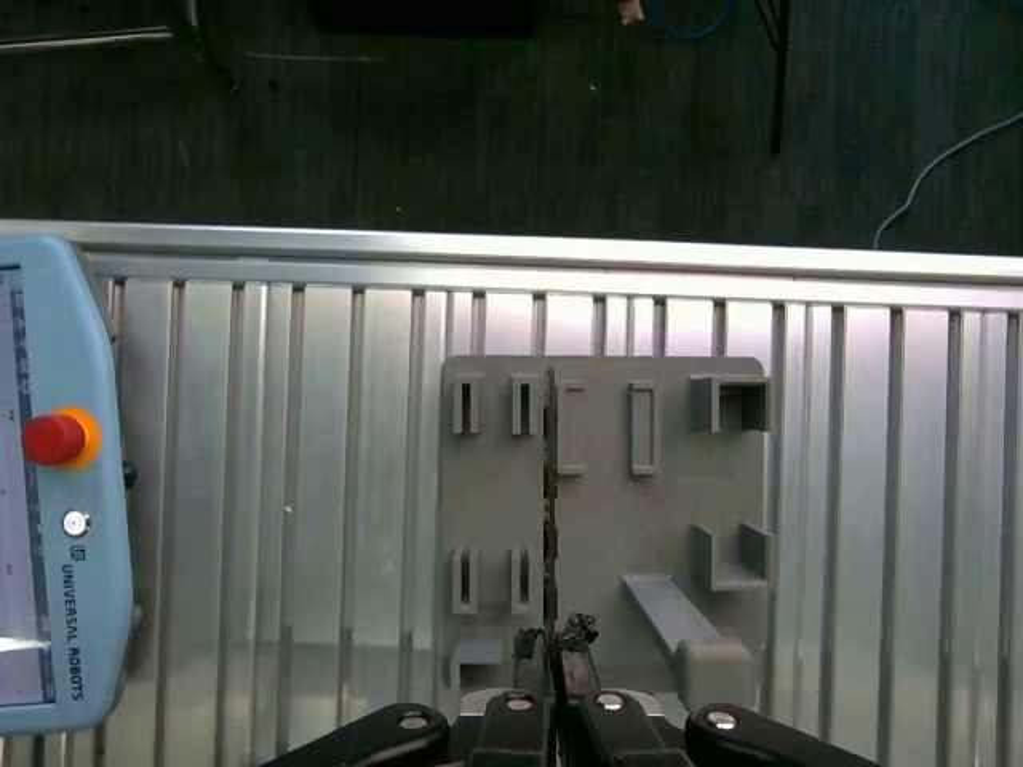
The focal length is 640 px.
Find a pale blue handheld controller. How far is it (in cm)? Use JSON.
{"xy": [56, 560], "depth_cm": 36.6}
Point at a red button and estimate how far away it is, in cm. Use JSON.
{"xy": [51, 437], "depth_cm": 34.7}
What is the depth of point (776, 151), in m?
1.238
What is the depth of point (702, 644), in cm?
27.6
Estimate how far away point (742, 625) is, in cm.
40.8
